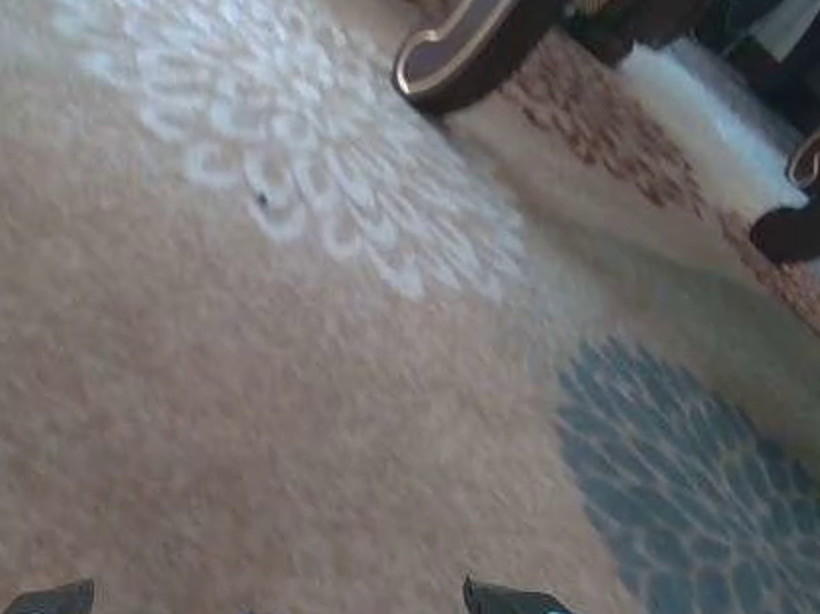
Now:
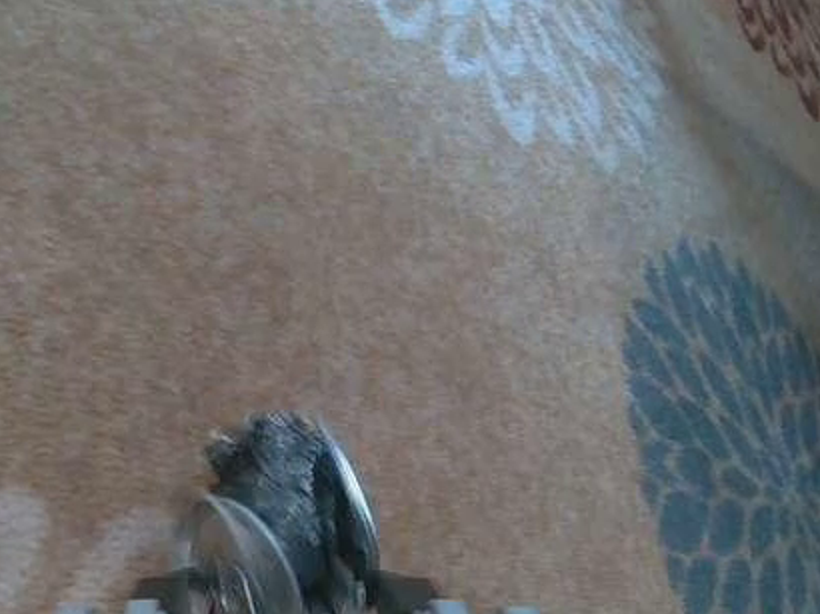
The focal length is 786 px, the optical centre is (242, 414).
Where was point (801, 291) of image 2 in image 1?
[702, 355]
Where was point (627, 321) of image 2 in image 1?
[557, 428]
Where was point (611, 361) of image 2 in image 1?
[554, 469]
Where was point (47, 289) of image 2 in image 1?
[25, 551]
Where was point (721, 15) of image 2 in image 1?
[549, 145]
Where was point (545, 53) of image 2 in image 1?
[412, 218]
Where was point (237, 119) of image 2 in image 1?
[160, 351]
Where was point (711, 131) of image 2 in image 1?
[575, 241]
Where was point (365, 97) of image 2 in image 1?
[267, 300]
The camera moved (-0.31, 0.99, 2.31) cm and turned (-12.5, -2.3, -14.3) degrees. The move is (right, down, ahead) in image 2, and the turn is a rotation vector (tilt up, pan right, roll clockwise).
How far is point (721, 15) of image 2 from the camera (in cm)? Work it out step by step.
In image 1: (549, 145)
Lens distortion: small
Corrected for the turn = (549, 145) rotated by (12.5, 2.3, 14.3) degrees = (704, 32)
Parallax in x = 704 − 721 = -17 px
Pixels from centre = 704 − 242 = 462 px
Depth = (focal length × move right − pixels from centre × move ahead) / parallax = (786 × (-0.31) − 462 × 2.31) / (-17) = (-243.66 − 1067.22) / (-17) = -1310.88 / (-17) = 77.1 cm
